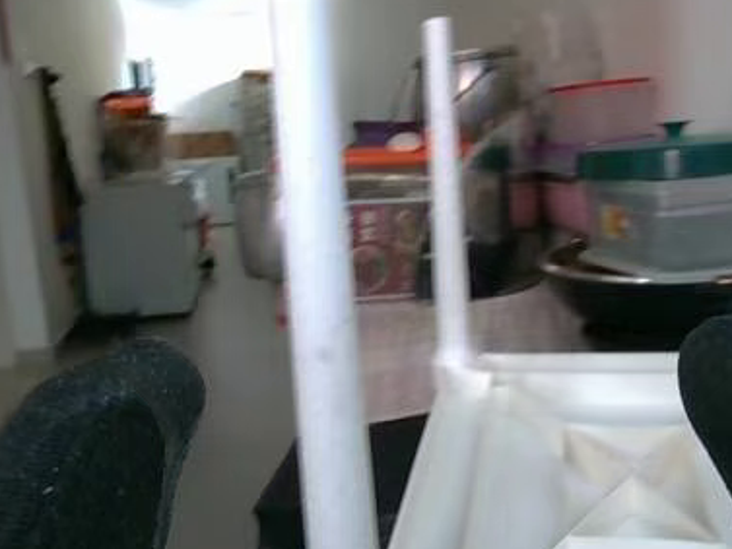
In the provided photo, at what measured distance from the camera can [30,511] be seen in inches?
2.52

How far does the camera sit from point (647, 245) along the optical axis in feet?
3.382

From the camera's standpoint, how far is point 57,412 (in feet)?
0.245

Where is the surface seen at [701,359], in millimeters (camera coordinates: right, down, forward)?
(42, 11, 97)

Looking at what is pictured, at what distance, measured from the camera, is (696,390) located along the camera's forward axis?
0.100 metres

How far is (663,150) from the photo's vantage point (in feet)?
3.297

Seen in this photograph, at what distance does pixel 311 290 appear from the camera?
0.318 m

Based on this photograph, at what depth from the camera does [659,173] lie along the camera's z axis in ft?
3.326

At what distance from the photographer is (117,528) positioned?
7.3 cm

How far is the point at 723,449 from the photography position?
0.092 m
